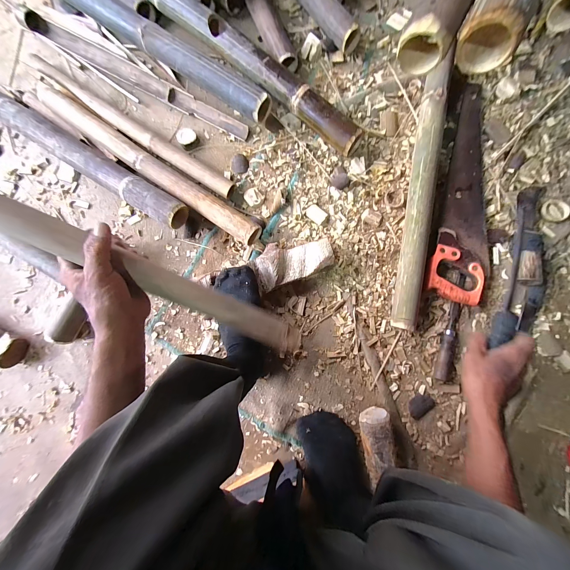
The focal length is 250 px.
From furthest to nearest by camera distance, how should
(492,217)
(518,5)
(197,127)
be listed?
(197,127), (492,217), (518,5)

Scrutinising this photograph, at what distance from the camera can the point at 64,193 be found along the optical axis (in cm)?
61.7

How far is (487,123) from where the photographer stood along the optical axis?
56.9 cm

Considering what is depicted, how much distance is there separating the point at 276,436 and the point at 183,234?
0.51 meters

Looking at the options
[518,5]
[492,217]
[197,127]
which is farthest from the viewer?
[197,127]

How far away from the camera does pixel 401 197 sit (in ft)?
1.88

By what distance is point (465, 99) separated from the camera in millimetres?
573

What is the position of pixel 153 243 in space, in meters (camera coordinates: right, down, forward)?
(-0.323, -0.103, 0.602)

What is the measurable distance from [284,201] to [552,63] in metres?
0.73

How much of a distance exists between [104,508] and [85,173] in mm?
671

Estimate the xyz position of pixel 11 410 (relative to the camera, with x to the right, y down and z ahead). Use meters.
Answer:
(-0.632, 0.290, 0.567)

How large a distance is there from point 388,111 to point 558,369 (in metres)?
0.69

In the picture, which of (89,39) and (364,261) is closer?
(364,261)

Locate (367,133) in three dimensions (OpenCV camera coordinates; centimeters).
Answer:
(19.8, -36.3, 58.9)

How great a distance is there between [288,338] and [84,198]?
0.64 metres

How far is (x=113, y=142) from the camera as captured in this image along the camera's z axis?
567 mm

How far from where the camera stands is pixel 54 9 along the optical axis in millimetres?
658

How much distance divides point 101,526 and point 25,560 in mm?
30

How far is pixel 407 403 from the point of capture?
0.53 m

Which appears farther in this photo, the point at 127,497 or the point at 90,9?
the point at 90,9

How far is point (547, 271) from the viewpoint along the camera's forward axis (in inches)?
20.90

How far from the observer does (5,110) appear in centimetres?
57.6

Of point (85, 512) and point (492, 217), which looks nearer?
point (85, 512)
